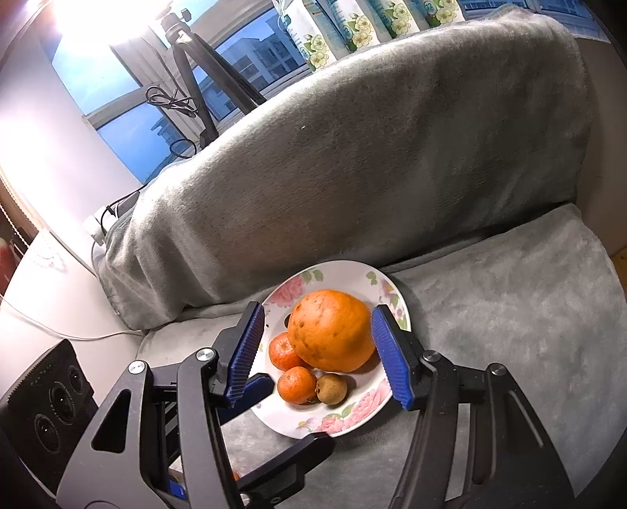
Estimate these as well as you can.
[request] Find the distance between the grey plush sofa seat @ column 510, row 313 and the camera.
[A] 5.7 in
[B] 3.0 in
[reply] A
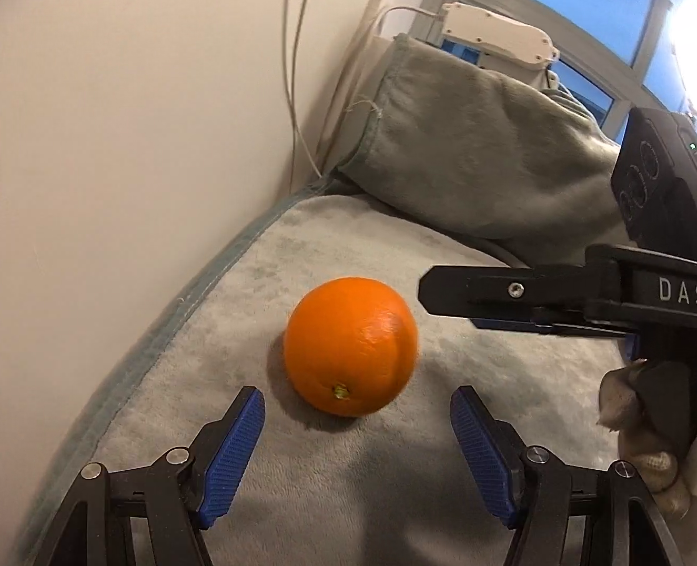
[request] Find the distance between the cushion @ column 468, row 151 and the camera.
[A] 11.9 in
[B] 26.0 in
[C] 57.0 in
[reply] A
